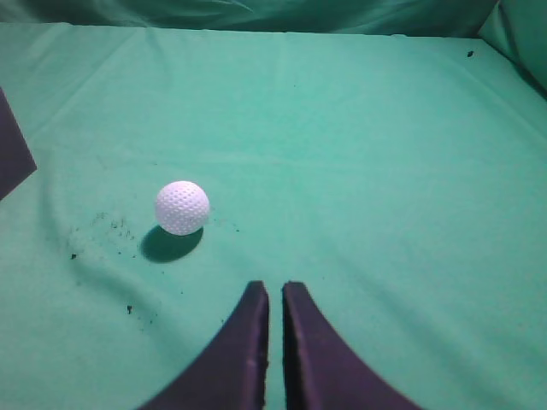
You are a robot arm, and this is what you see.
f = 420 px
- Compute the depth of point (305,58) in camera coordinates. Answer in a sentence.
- The depth at point (305,58) is 58.0 cm.
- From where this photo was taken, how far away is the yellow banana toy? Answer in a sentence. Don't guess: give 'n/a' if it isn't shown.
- n/a
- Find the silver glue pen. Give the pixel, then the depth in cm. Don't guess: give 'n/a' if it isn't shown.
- n/a
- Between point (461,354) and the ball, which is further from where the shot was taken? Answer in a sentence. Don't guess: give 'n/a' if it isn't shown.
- Measured from the camera, the farther of the ball and point (461,354) is the ball.
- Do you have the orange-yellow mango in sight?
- no
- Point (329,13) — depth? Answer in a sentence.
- Point (329,13) sits 66.9 cm from the camera.
